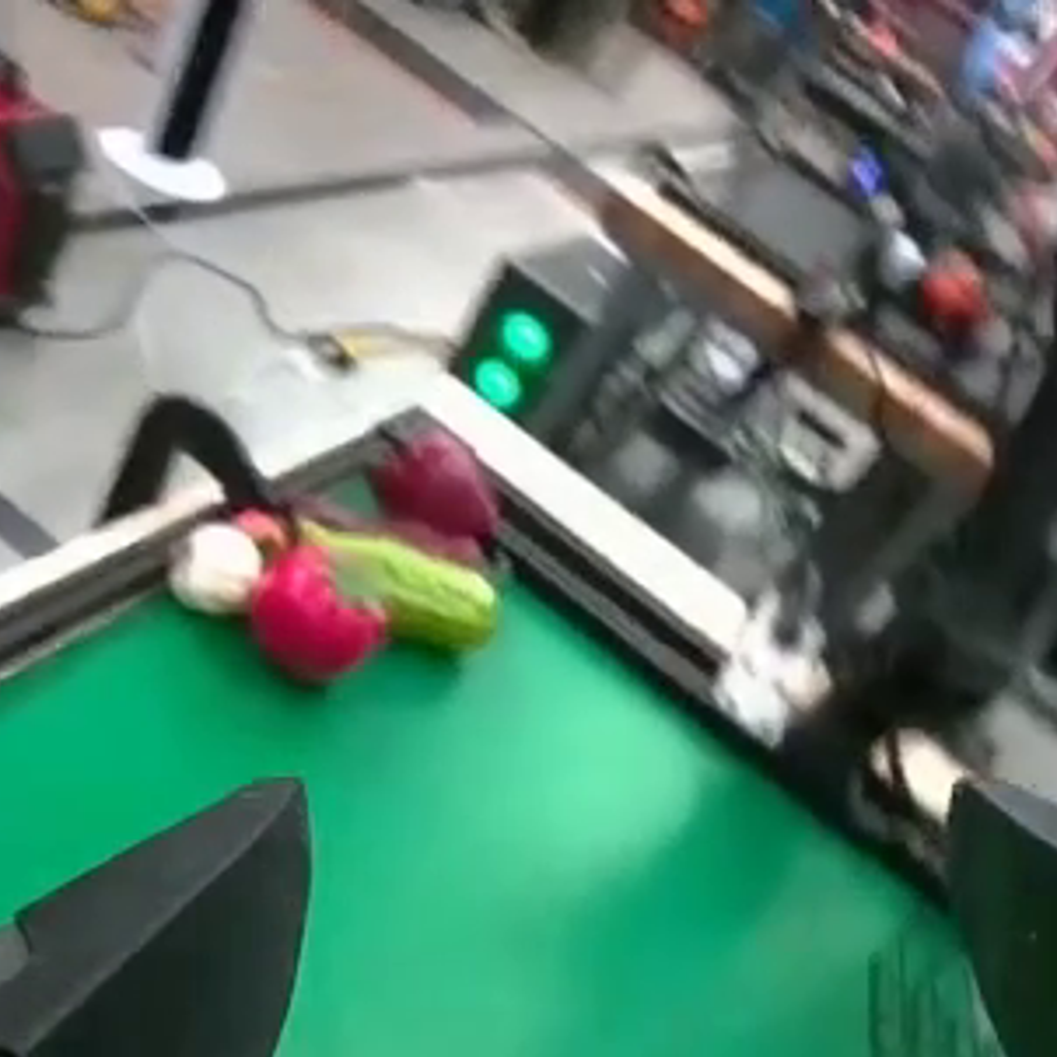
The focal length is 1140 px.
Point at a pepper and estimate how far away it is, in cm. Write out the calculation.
Pixel: (316, 628)
Edge pixels: (266, 574), (355, 663)
Size in the image = sqrt((355 - 266)^2 + (663 - 574)^2) = 126 px
Actual size ≈ 6.4 cm
Depth = focal length * actual size / size in the image = 1140 * 6.4 / 126 = 57.9 cm
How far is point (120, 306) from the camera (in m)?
2.362
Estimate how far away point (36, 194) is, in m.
1.905
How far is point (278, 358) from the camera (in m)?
2.526
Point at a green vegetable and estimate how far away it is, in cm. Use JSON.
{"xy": [442, 600], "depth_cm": 65.5}
